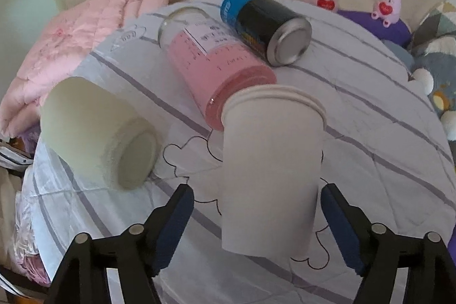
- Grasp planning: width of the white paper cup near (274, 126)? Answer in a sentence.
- The span of the white paper cup near (274, 126) from edge to edge is 0.059 meters.
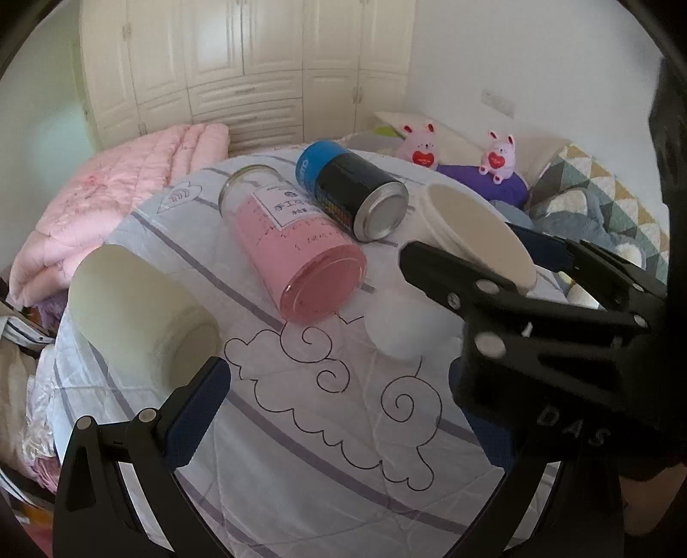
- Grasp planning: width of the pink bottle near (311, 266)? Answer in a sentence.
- The span of the pink bottle near (311, 266) from edge to edge is 0.058 meters.
